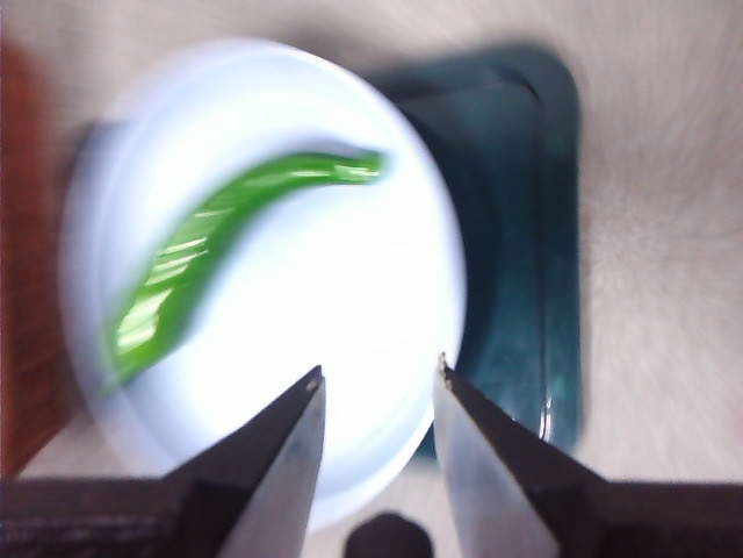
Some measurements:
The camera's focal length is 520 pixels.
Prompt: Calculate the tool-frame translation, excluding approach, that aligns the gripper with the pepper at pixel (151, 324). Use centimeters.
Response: 11.0 centimeters left and 3.9 centimeters down.

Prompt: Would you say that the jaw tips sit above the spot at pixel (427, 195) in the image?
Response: No.

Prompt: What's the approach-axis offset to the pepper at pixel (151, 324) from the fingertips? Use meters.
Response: 0.121 meters.

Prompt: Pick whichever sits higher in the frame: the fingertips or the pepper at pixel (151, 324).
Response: The pepper at pixel (151, 324).

